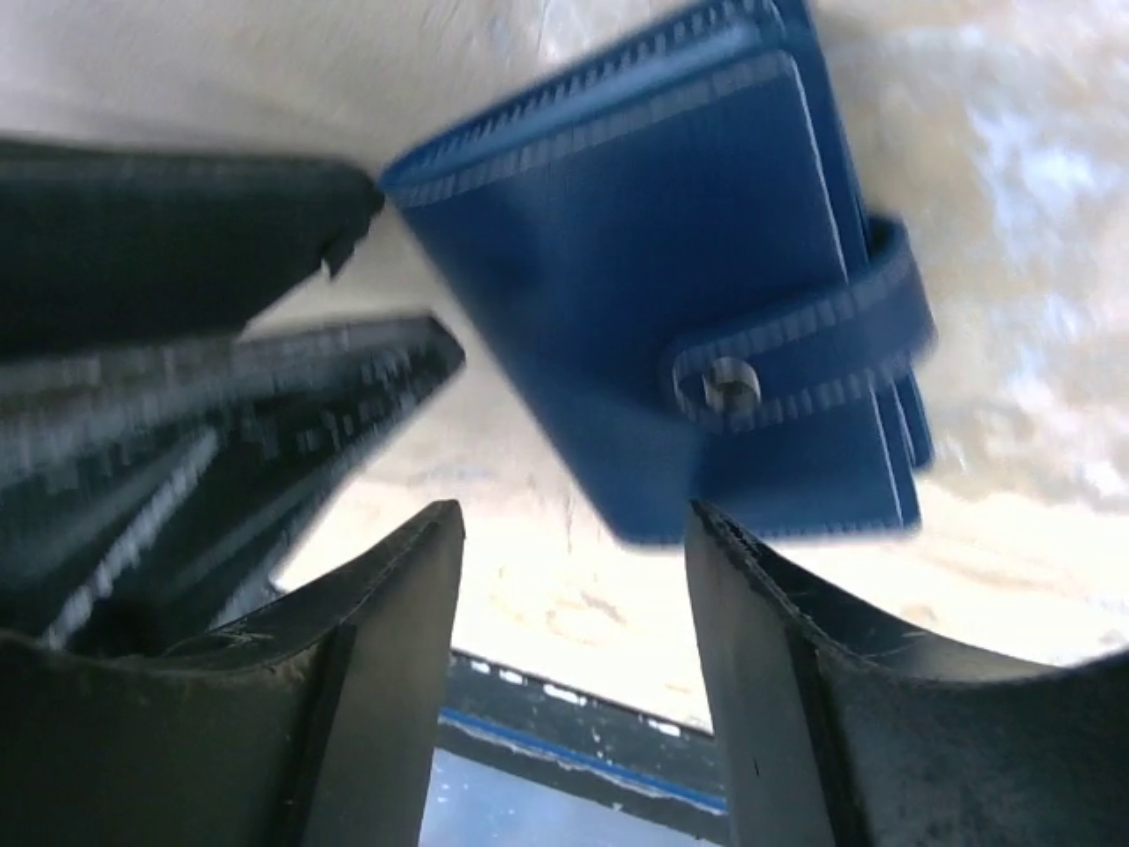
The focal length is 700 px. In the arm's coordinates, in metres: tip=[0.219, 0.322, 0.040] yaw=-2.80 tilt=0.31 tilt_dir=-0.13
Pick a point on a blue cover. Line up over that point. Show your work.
Blue cover: pixel (660, 247)
Where the gripper would land: (585, 482)
Error right in the image ≈ 0.013 m
Error up in the image ≈ 0.061 m
Image right, in the arm's axes = (cos(yaw), sin(yaw)) = (cos(-2.80), sin(-2.80)) = (-0.942, -0.335)
Image up, in the arm's axes = (-sin(yaw), cos(yaw)) = (0.335, -0.942)
Move = error right · image right + error up · image up = 0.013 · (-0.942, -0.335) + 0.061 · (0.335, -0.942) = (0.008, -0.062) m
New position = tip + move = (0.219, 0.322) + (0.008, -0.062) = (0.227, 0.260) m
Distance to move = √(0.008² + (-0.062)²) = 0.063 m
Lined up to begin with (within 0.02 m)? 0.063 ≥ 0.02, so no
